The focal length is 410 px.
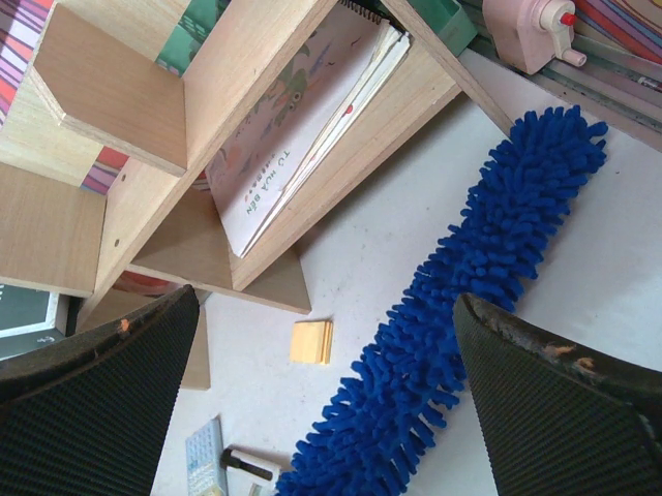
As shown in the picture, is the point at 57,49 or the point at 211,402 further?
the point at 211,402

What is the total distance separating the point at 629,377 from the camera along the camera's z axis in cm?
7.4

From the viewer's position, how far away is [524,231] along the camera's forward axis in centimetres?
31.1

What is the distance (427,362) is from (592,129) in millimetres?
232

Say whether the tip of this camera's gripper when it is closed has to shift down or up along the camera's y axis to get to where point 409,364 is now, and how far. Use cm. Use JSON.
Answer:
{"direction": "down", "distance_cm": 6.8}

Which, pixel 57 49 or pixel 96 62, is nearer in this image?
pixel 57 49

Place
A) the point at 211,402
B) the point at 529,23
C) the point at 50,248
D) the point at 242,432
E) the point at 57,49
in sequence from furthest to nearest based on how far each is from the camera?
1. the point at 211,402
2. the point at 242,432
3. the point at 50,248
4. the point at 529,23
5. the point at 57,49

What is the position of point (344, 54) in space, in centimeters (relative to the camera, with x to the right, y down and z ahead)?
(1.4, -18.9, 38.9)

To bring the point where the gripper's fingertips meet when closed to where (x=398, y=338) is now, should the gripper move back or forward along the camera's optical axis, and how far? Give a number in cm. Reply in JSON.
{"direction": "forward", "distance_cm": 17.9}

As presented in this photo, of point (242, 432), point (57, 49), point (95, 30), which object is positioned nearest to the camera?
point (57, 49)

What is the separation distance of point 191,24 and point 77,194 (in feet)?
1.076

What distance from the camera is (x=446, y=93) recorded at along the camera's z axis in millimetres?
324

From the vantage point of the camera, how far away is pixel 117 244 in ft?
1.313

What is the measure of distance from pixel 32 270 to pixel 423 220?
0.394m

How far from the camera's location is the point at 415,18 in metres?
0.266

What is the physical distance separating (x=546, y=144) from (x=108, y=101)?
1.127 feet

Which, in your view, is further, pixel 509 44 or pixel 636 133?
pixel 509 44

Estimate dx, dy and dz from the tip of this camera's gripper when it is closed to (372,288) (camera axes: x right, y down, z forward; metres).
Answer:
(0.052, 0.025, 0.331)

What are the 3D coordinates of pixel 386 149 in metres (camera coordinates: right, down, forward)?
(0.049, -0.090, 0.356)

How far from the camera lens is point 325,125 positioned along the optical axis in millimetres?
394

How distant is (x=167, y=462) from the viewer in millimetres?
693

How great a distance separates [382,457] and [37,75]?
0.356 m

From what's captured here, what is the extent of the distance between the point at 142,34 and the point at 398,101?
0.769 feet

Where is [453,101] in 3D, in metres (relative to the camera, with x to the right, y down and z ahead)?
(0.144, -0.175, 0.474)

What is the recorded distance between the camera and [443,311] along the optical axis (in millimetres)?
321

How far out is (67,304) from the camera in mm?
407

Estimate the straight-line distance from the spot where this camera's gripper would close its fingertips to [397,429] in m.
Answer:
0.200
